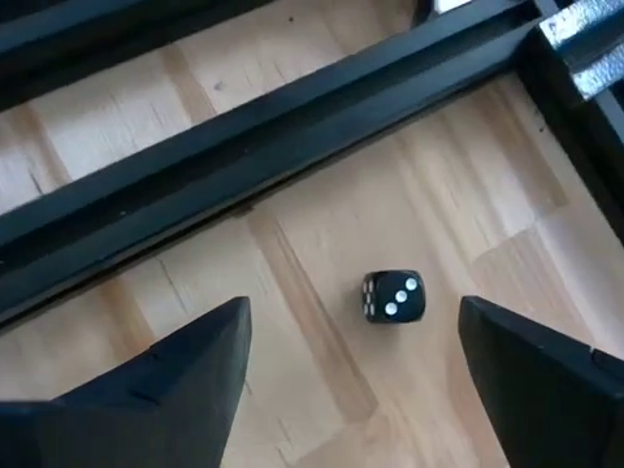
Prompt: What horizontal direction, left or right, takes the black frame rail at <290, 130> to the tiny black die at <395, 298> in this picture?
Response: right

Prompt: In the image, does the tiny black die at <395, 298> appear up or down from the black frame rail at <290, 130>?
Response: down

